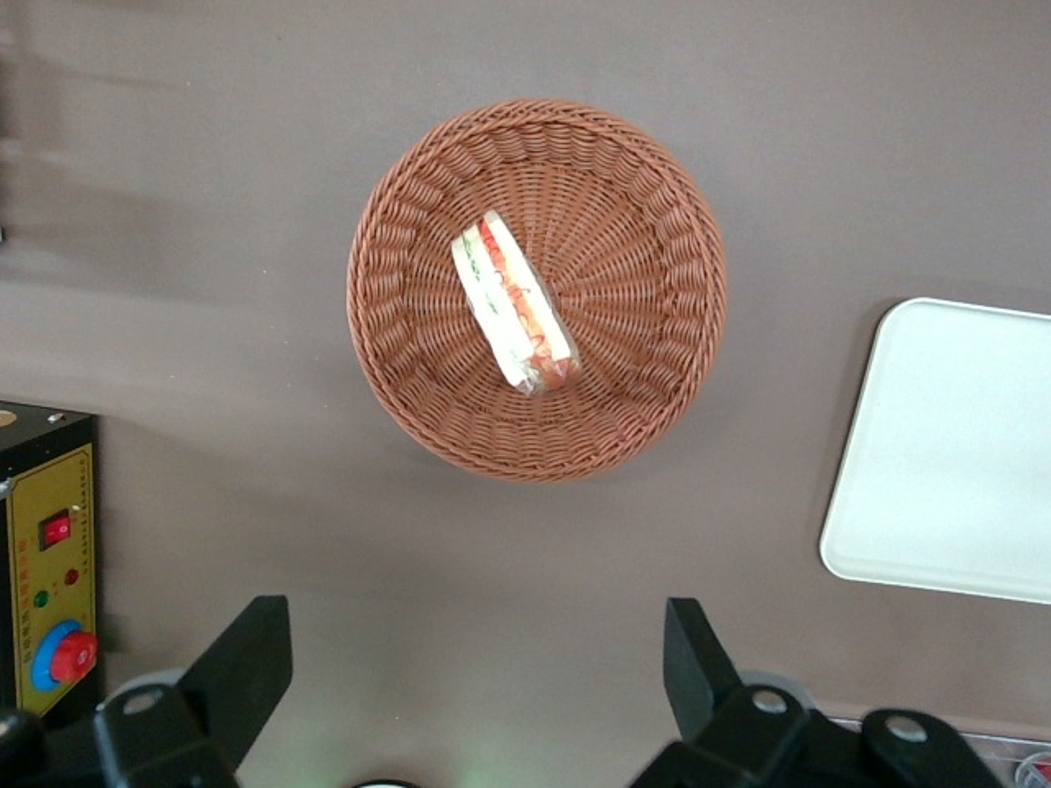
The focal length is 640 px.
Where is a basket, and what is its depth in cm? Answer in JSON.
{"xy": [659, 199], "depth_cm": 49.0}
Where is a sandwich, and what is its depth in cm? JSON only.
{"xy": [511, 304], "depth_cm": 45.2}
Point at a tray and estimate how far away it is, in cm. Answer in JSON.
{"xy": [954, 452], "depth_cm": 57.4}
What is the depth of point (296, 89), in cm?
50.6
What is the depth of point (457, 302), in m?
0.529
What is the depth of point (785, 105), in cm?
50.6
